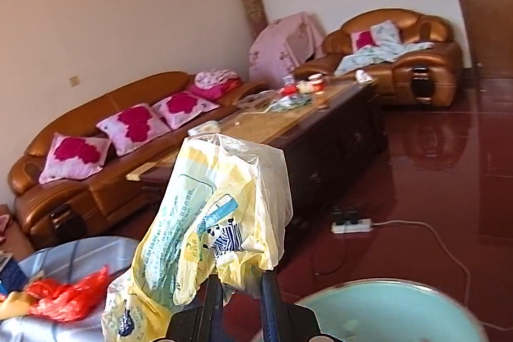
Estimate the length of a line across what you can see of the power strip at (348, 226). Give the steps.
Actual size ≈ 17.4 cm
Opposite edges: (331, 229), (372, 224)
Size in the image = sqrt((372 - 331)^2 + (229 - 224)^2) = 41 px
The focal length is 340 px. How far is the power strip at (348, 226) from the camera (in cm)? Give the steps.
Distance from the camera = focal length * actual size / size in the image = 340 * 17.4 / 41 = 144.3 cm
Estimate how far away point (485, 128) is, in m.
1.755
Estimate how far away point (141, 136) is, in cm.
247.8
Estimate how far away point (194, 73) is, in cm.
349.5
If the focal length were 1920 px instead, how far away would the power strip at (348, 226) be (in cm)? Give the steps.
Distance from the camera = focal length * actual size / size in the image = 1920 * 17.4 / 41 = 814.8 cm
